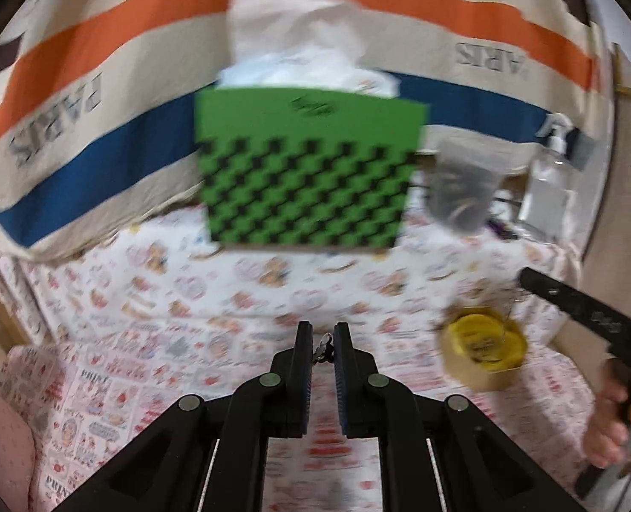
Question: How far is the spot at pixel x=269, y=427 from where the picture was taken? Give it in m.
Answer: 0.062 metres

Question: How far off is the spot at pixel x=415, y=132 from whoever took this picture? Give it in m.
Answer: 0.177 metres

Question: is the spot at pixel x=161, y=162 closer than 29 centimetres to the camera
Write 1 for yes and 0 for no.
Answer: 1

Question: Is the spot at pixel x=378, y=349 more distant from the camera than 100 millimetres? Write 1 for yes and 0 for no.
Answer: 1

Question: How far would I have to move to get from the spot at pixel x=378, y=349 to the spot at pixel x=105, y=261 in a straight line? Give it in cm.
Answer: 35.1 centimetres

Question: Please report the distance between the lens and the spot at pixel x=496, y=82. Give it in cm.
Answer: 22.1 centimetres

